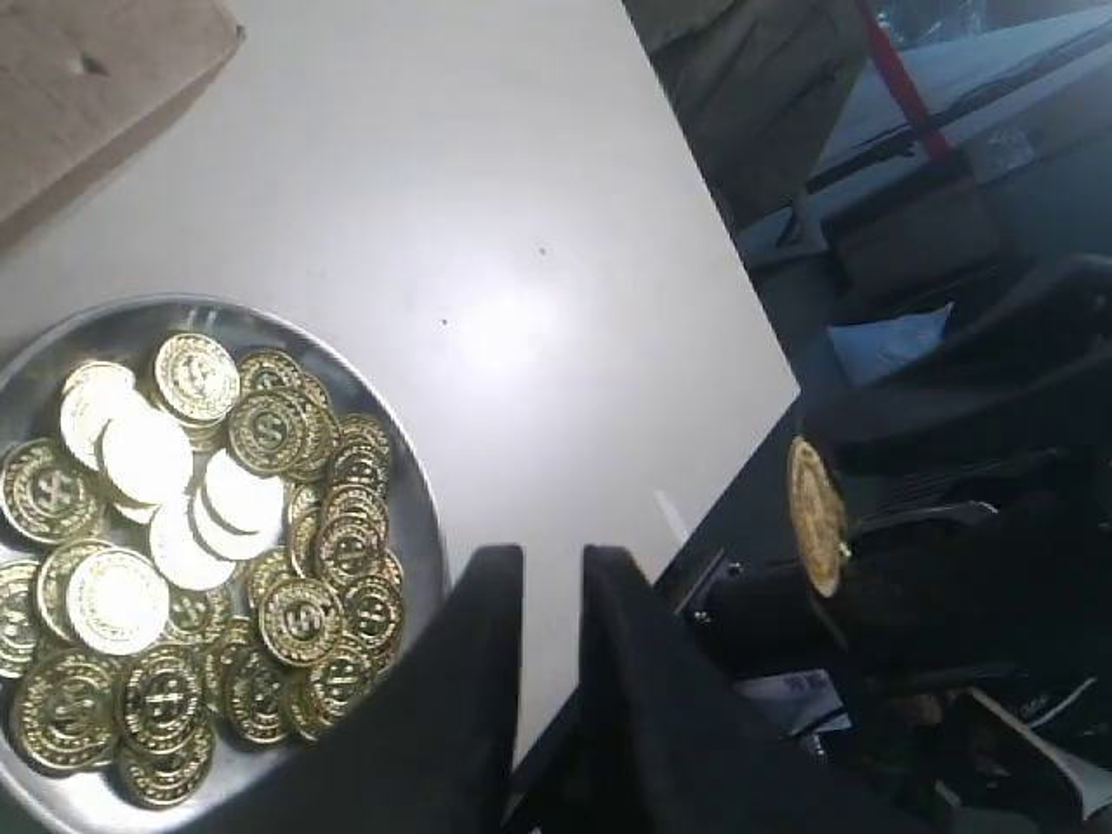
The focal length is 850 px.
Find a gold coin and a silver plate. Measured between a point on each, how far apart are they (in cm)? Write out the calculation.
Gold coin: at (299, 612), depth ≈ 32.8 cm
Silver plate: at (122, 330), depth ≈ 30.9 cm
Difference in the image plane ≈ 12.1 cm
Depth difference = 32.8 − 30.9 = 1.9 cm
Total distance = √(difference in the image plane² + depth difference²) = √(12.1² + 1.9²) = 12.2 cm
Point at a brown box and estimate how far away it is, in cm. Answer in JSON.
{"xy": [98, 73], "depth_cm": 21.9}
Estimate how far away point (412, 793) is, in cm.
6.2
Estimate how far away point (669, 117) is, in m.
0.894
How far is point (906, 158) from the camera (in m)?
1.794
